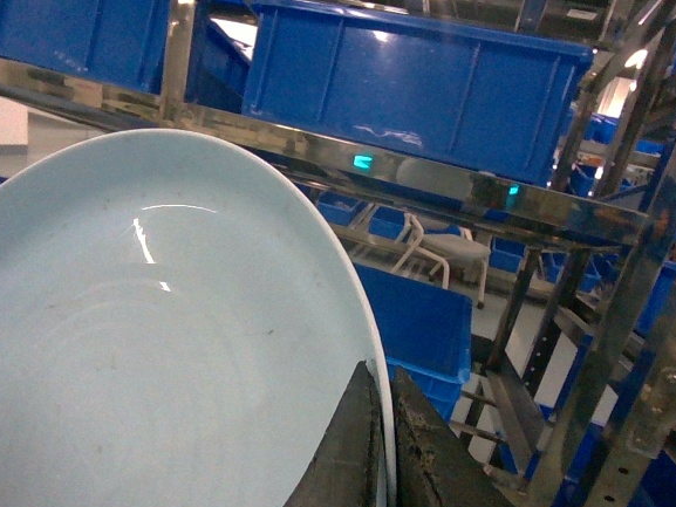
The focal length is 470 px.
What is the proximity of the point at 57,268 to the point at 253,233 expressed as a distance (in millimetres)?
71

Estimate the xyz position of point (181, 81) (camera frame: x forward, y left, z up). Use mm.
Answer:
(678, 224, 246)

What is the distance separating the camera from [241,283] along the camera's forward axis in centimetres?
12.6

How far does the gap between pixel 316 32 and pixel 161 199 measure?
62.1cm

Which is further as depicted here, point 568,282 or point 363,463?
point 568,282

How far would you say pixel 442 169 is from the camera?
598mm

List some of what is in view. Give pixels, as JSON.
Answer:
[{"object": "blue tray", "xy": [422, 323]}]

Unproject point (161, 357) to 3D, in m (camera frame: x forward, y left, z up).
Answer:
(0.127, 0.048, -0.029)

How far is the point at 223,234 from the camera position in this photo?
132 millimetres

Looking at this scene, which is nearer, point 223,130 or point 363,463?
point 363,463

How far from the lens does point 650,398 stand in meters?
0.618

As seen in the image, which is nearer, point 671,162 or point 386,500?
point 386,500

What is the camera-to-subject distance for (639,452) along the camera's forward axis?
2.081ft

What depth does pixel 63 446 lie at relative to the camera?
124mm

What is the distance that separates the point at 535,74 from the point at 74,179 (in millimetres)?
600

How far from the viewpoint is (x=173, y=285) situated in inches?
5.35

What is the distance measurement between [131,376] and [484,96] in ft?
1.966

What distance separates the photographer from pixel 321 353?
0.109 m
